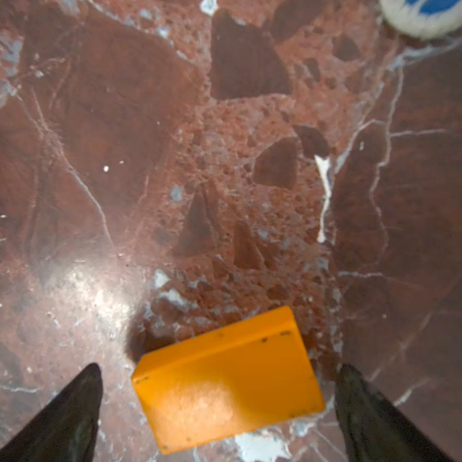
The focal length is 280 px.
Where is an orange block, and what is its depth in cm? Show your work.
Location: (229, 382)
Edges: (145, 412), (307, 357)
Size in pixels = sqrt((307 - 145)^2 + (412 - 357)^2) = 171 px
Real size: about 5.7 cm
Depth = focal length * real size / size in pixels = 280 * 5.7 / 171 = 9.3 cm
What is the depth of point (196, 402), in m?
0.092
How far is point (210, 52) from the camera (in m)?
0.092
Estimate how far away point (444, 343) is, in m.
0.094
